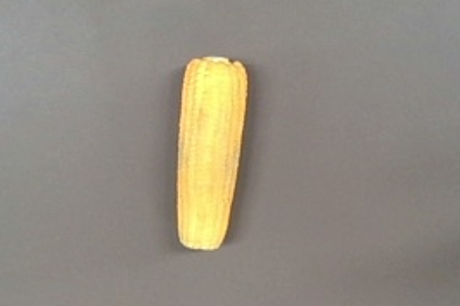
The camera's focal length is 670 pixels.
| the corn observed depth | 51.5 centimetres |
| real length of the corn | 15.5 centimetres |
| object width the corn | 4.8 centimetres |
